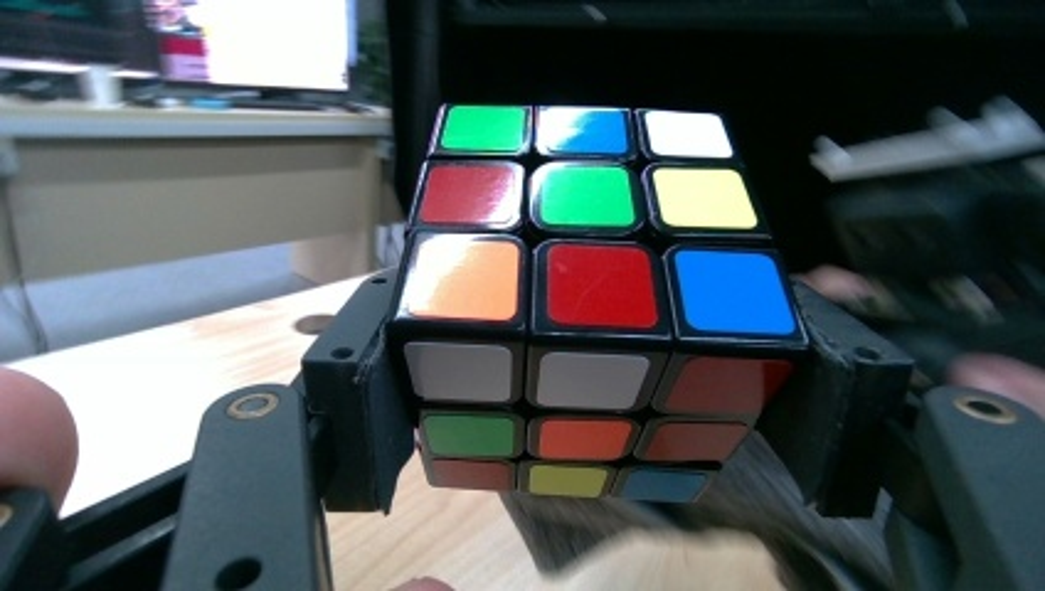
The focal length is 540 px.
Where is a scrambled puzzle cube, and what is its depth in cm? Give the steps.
Pixel: (597, 333)
Endpoints: (397, 290), (796, 313)
Size in pixels = √((796 - 397)² + (313 - 290)²) = 400 px
Actual size ≈ 5.9 cm
Distance = focal length · actual size / size in pixels = 540 · 5.9 / 400 = 8.0 cm
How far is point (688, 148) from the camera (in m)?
0.100
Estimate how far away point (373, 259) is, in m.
2.029
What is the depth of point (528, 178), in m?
0.098
